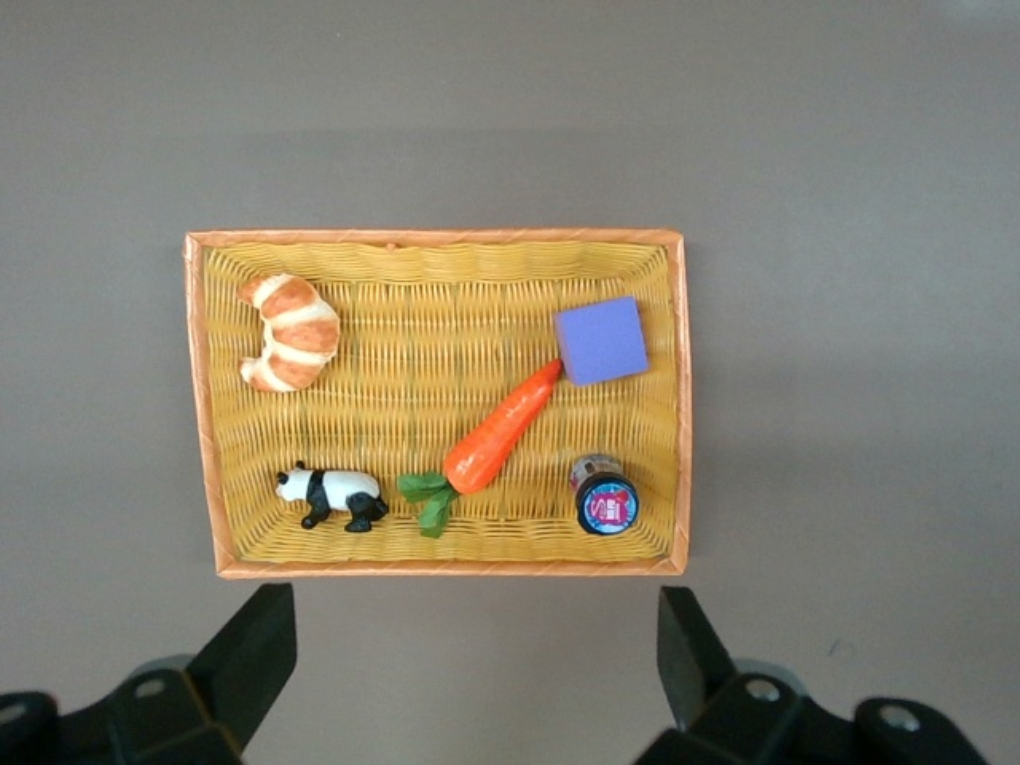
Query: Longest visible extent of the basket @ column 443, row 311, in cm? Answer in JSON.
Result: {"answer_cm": 39.7}
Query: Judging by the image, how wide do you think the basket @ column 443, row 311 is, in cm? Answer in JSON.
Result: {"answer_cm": 27.3}
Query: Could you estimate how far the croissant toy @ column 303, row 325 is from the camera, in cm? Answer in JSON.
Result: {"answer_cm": 49.8}
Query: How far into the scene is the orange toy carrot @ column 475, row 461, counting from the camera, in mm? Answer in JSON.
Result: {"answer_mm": 519}
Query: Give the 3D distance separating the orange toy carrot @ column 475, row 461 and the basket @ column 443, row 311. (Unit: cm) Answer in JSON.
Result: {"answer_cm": 13.5}
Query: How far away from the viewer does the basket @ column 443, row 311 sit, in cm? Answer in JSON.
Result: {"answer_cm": 54.5}
